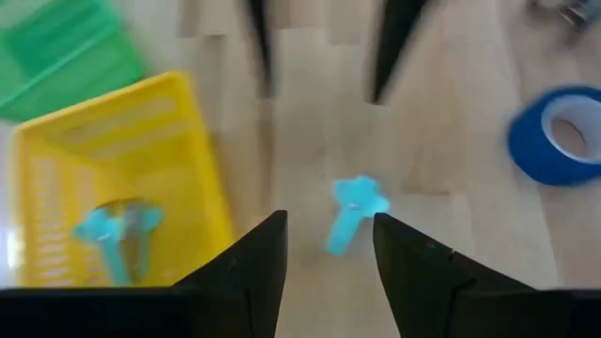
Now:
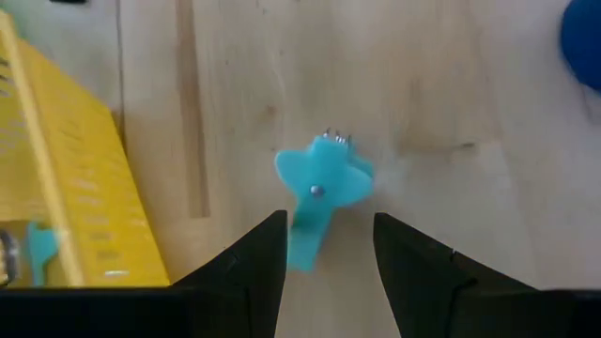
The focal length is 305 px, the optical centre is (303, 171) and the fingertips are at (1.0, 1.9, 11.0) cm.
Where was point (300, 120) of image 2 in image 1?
[341, 160]
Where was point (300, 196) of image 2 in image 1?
[343, 208]
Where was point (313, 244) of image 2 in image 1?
[349, 237]
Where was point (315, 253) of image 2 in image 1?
[347, 245]
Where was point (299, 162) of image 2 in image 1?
[350, 188]
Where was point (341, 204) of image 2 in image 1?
[368, 216]
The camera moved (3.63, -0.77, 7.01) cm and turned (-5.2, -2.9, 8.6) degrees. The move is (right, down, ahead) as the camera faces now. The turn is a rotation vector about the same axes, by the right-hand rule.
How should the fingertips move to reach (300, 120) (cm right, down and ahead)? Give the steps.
Match in image 1: (341, 160)
Lens distortion: small
With the camera's turn undone = (341, 160) rotated by (5.2, 2.9, -8.6) degrees = (353, 125)
Parallax in x = 353 - 300 = 53 px
Pixels from centre = 353 - 303 = 50 px
Depth = (focal length * move right - pixels from centre * move ahead) / parallax = (305 * 3.63 - 50 * 7.01) / 53 = (1107.15 - 350.5) / 53 = 756.65 / 53 = 14.3 cm
Right of the camera = (x - centre x) * depth / focal length = (300 - 303) * 14.3 / 305 = -0.1 cm
Down from the camera = (y - centre y) * depth / focal length = (120 - 171) * 14.3 / 305 = -2.4 cm
Offset = (right, down, depth) - fingertips = (-0.1, -2.4, 14.3) - (1.0, 1.9, 11.0) = (-1.1, -4.3, 3.3) cm
Between the fingers? no
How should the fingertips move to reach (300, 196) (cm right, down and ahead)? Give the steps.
Match in image 1: (343, 208)
Lens distortion: small
With the camera's turn undone = (343, 208) rotated by (5.2, 2.9, -8.6) degrees = (362, 173)
Parallax in x = 362 - 300 = 62 px
Pixels from centre = 362 - 303 = 59 px
Depth = (focal length * move right - pixels from centre * move ahead) / parallax = (305 * 3.63 - 59 * 7.01) / 62 = (1107.15 - 413.59) / 62 = 693.56 / 62 = 11.2 cm
Right of the camera = (x - centre x) * depth / focal length = (300 - 303) * 11.2 / 305 = -0.1 cm
Down from the camera = (y - centre y) * depth / focal length = (196 - 171) * 11.2 / 305 = 0.9 cm
Offset = (right, down, depth) - fingertips = (-0.1, 0.9, 11.2) - (1.0, 1.9, 11.0) = (-1.1, -1.0, 0.2) cm
Between the fingers? maybe
